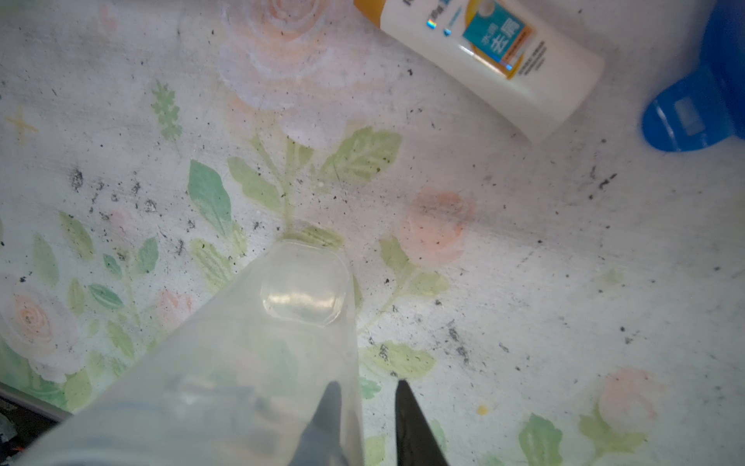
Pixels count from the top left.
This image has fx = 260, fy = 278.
image from the wrist: is it up or down to get on the bottle at [526, 68] -> Up.
For the bottle at [526, 68], what's the left/right correction for the gripper, in mm? -> Right: 72 mm.
